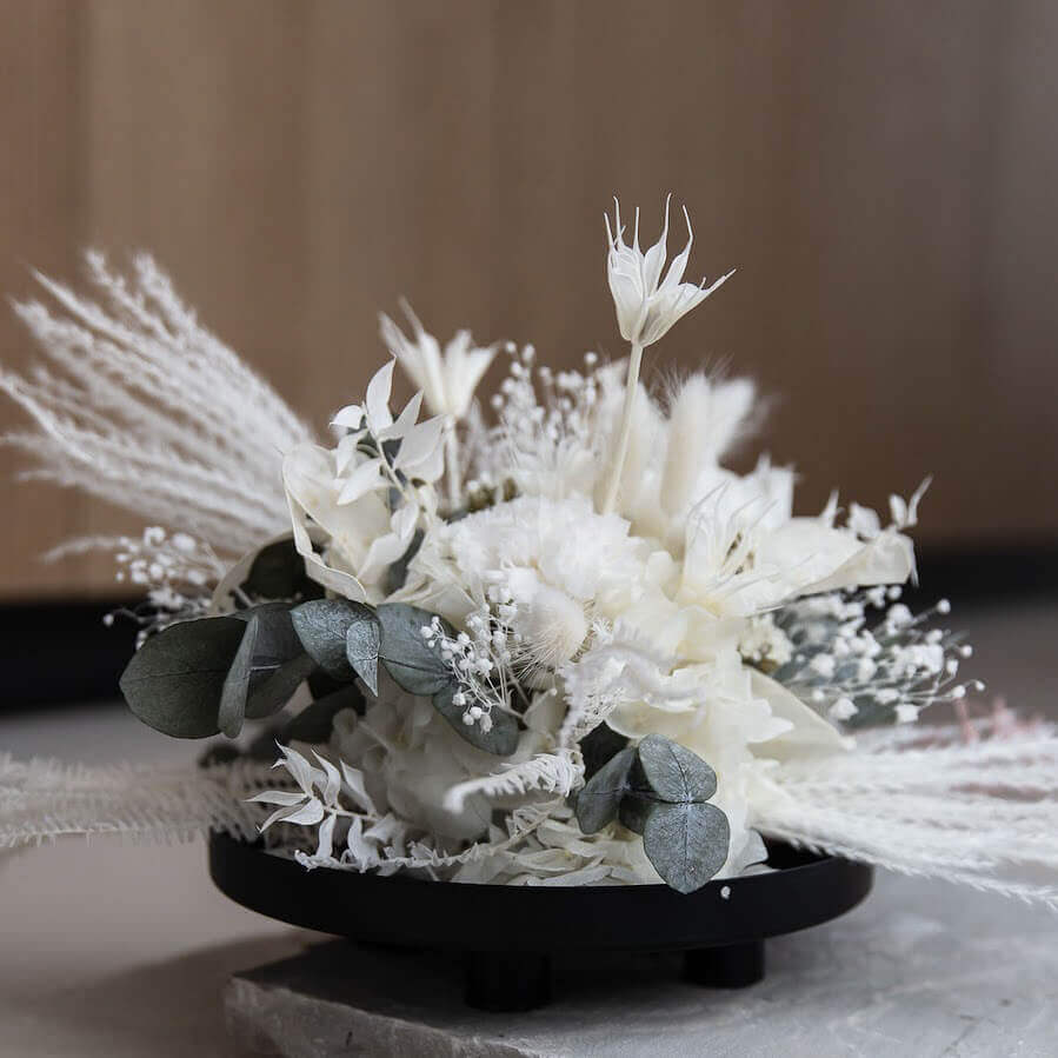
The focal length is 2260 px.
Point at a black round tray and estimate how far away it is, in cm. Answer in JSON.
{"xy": [549, 913], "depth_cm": 65.1}
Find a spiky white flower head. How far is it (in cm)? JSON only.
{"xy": [647, 284], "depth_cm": 65.4}
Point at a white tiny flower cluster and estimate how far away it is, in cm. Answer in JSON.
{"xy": [870, 656], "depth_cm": 73.3}
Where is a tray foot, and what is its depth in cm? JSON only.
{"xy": [506, 980], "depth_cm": 69.8}
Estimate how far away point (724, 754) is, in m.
0.681
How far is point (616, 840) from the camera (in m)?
0.674
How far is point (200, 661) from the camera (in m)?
0.669
